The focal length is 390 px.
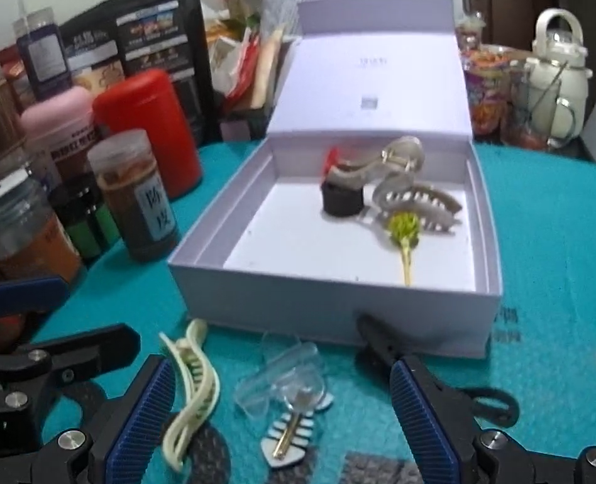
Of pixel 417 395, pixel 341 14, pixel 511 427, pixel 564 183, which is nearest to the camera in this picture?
pixel 417 395

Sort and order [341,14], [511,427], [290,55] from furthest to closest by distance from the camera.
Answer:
1. [290,55]
2. [341,14]
3. [511,427]

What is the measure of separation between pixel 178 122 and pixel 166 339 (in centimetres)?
27.2

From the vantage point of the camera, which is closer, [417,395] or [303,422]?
[417,395]

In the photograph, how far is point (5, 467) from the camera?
5.8 cm

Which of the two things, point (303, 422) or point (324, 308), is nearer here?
point (303, 422)

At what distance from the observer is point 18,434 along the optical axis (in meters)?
0.075

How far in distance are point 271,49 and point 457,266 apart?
39.5 cm

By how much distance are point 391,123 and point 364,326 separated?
0.800ft

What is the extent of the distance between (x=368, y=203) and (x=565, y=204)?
21.6 centimetres

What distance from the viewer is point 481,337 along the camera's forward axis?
0.219m

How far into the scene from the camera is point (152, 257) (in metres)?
0.357

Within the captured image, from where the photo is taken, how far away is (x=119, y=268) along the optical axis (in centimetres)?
35.9

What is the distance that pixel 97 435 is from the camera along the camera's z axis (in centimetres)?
7.3

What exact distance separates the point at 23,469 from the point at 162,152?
40.1 centimetres

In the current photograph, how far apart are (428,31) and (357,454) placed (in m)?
0.516

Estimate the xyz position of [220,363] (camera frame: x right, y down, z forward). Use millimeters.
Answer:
(-53, 84, 256)

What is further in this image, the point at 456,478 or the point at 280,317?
the point at 280,317

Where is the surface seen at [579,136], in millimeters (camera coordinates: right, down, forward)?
(457, -175, 492)

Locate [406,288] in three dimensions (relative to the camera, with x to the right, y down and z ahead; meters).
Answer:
(0.061, 0.026, 0.212)

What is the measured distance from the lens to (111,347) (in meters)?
0.135

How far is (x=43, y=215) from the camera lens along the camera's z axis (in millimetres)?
303

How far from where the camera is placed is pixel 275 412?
0.220m
